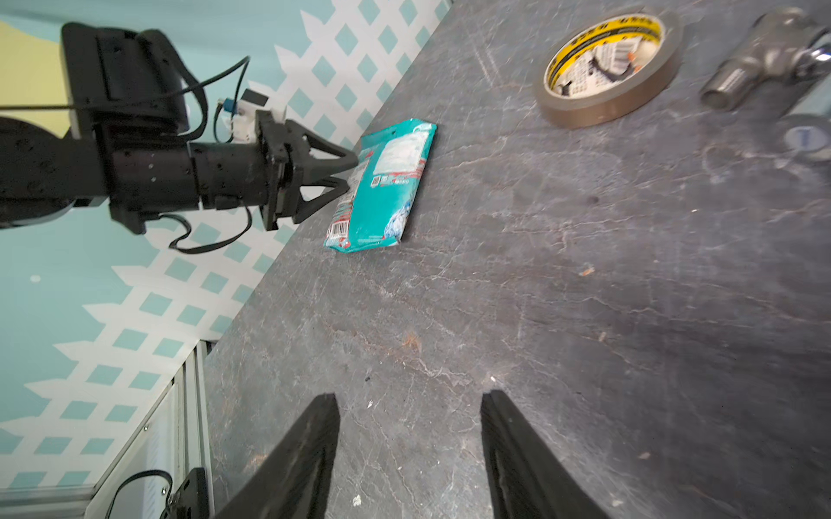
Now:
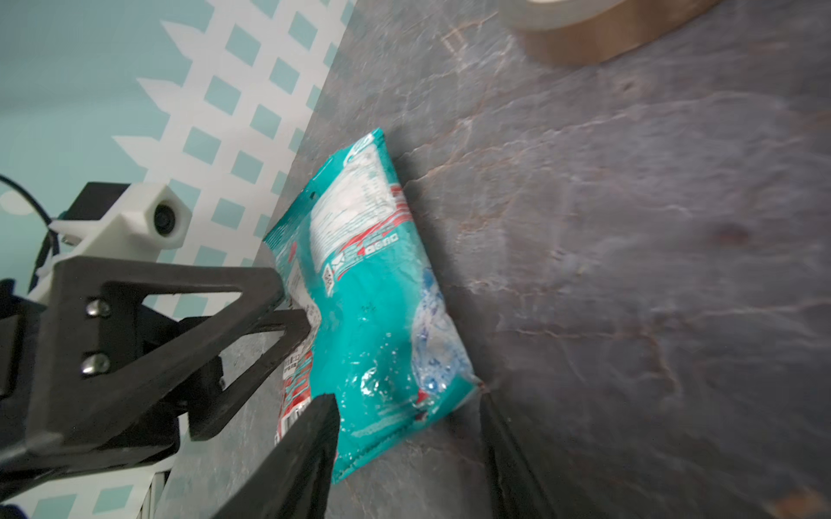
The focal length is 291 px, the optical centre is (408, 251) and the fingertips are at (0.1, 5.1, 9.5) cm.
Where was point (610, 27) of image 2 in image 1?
[579, 115]
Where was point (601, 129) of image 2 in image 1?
[564, 156]
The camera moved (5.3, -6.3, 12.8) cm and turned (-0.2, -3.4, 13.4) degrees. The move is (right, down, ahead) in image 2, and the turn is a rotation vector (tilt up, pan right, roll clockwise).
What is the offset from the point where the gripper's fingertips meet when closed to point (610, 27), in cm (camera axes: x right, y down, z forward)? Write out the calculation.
In image 1: (579, 115)
Lens distortion: small, but non-square pixels can throw off triangulation
Estimated depth ≈ 9.9 cm
Right of the camera ≈ 6.9 cm
Down from the camera ≈ -7.1 cm
From the fingertips = (right, down, depth) - fingertips = (6.9, -7.1, 9.9) - (0.1, 5.1, 9.5) = (6.8, -12.2, 0.4) cm
Between the fingers? no
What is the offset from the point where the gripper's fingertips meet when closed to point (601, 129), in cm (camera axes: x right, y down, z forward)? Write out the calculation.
In image 1: (564, 156)
Lens distortion: small, but non-square pixels can throw off triangulation
Estimated depth ≈ 10.2 cm
Right of the camera ≈ 6.8 cm
Down from the camera ≈ -4.0 cm
From the fingertips = (right, down, depth) - fingertips = (6.8, -4.0, 10.2) - (0.1, 5.1, 9.5) = (6.7, -9.1, 0.7) cm
Between the fingers? no
